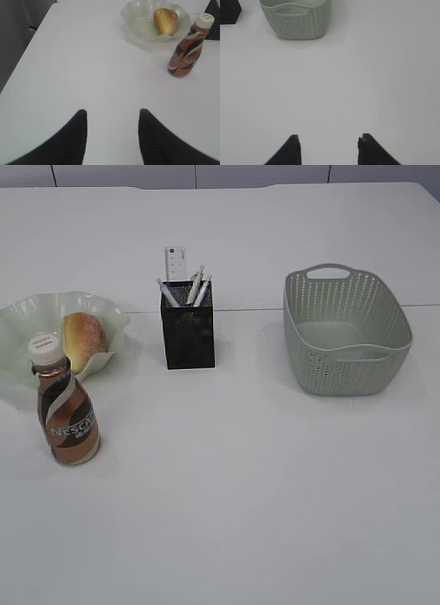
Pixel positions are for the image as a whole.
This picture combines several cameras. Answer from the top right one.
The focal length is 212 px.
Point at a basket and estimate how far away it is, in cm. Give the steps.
Pixel: (295, 18)
Endpoints: (266, 19), (328, 19)
Span in pixels = 328 − 266 = 62 px
Actual span ≈ 13.8 cm
Depth = focal length × actual span ÷ span in pixels = 212 × 13.8 ÷ 62 = 47.2 cm
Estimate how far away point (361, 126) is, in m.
0.37
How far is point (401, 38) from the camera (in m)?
0.49
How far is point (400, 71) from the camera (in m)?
0.43
